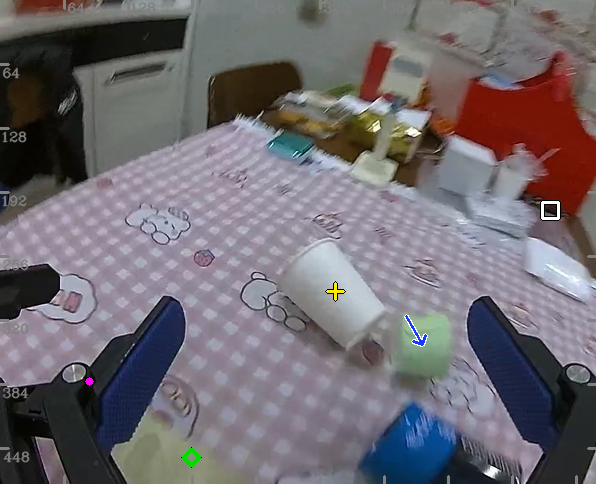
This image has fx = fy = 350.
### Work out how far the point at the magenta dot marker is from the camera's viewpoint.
Somewhere near 7.1 centimeters.

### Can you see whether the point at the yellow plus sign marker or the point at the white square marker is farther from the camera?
The point at the white square marker sits farther back.

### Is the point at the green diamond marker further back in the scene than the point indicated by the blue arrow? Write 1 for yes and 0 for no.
0

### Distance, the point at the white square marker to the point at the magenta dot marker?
Around 91.1 centimeters, point to point.

